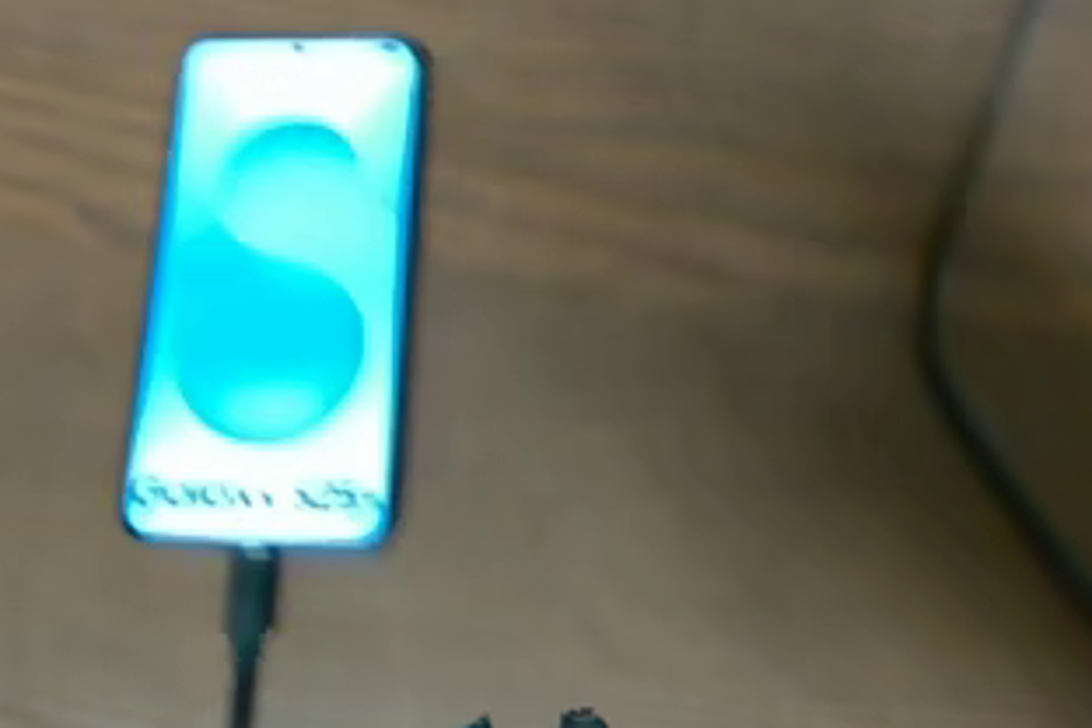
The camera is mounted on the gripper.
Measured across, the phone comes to 7.4 cm.
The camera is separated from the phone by 31.2 cm.
